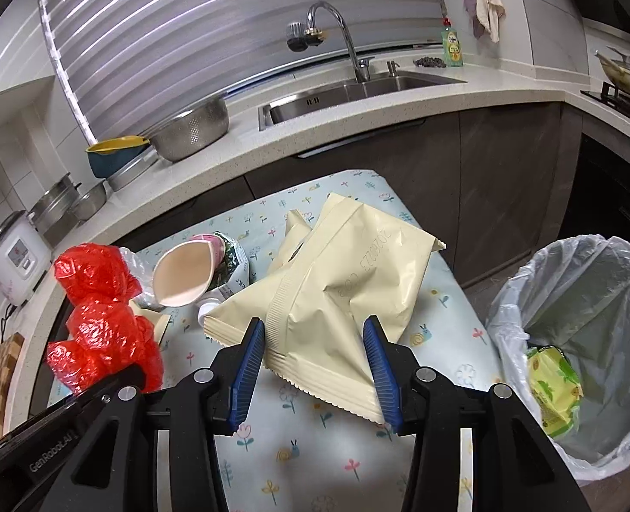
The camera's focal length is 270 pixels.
[request] If you measured straight from the spot at column 475, row 172 to the spot at column 397, row 150 with a ruler, what would you get (millimetres)? Just the number.
[reply] 267
[request] nearer the camera? the spot at column 475, row 172 or the spot at column 288, row 126
[reply] spot at column 288, row 126
[request] Estimate how far from the lens the spot at column 335, row 158 is. In millimetres, please. Just the number.
[reply] 525
[request] If I drew a straight line from the spot at column 414, row 114 to the spot at column 299, row 201, how long would it be (millimetres)? Just the number.
[reply] 322
[request] How far away does the spot at column 397, row 150 sit from the point where this was shot (millimetres)? Just the number.
[reply] 538
